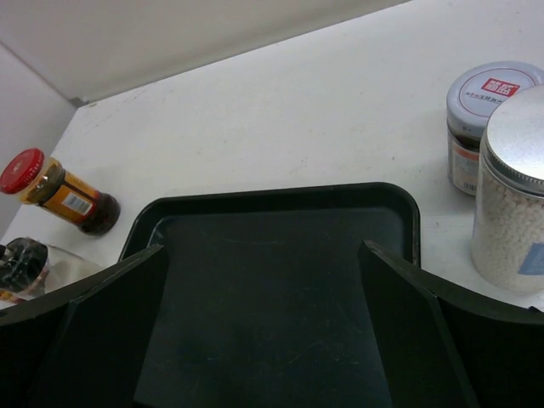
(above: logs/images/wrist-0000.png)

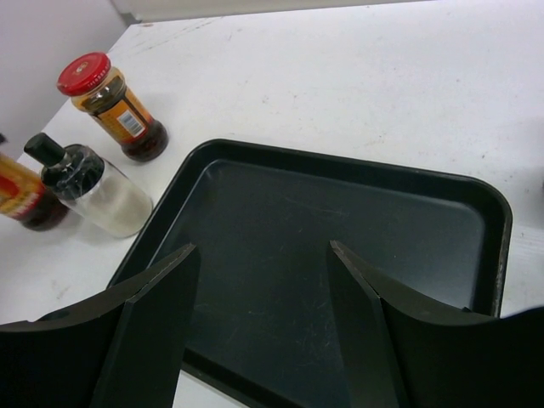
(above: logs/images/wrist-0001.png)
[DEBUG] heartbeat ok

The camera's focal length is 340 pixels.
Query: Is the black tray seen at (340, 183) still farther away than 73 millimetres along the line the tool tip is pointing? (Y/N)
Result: Y.
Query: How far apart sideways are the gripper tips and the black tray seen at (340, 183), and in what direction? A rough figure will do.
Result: 77 millimetres to the right.
